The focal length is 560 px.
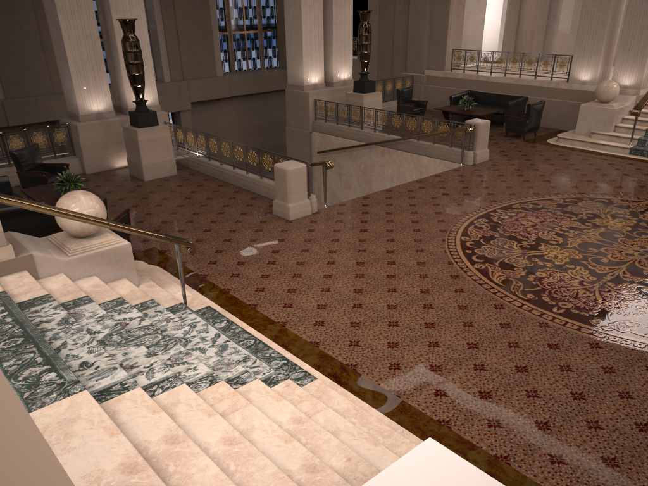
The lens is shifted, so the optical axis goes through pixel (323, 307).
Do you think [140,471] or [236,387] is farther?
[236,387]

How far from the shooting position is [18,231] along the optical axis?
7.64 m

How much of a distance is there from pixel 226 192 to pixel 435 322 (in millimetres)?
5595

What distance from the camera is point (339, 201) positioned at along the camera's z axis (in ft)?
48.5

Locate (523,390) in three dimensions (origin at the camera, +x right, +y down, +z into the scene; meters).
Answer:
(1.74, 0.73, 4.86)

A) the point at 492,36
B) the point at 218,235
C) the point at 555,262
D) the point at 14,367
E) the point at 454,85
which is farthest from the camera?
the point at 492,36

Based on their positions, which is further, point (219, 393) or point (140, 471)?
point (219, 393)

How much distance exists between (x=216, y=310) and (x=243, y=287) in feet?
2.82

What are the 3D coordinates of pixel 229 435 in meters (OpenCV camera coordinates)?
(-0.58, 0.78, 3.39)

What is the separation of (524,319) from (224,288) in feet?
11.3

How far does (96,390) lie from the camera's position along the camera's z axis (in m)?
3.60

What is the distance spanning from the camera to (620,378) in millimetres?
4993

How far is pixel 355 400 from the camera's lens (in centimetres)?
478

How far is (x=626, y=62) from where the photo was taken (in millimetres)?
12824

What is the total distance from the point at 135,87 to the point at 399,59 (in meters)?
10.3

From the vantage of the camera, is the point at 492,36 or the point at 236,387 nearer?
the point at 236,387

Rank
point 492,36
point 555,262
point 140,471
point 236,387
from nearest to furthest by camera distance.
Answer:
point 140,471, point 236,387, point 555,262, point 492,36

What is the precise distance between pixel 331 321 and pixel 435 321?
110 centimetres

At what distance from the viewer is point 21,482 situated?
107 inches

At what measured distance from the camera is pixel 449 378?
5.04 metres

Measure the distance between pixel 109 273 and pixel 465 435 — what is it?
3.90 meters

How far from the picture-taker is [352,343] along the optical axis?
18.3 ft

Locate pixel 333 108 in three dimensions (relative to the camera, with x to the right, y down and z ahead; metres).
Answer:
(0.25, -4.98, 13.99)
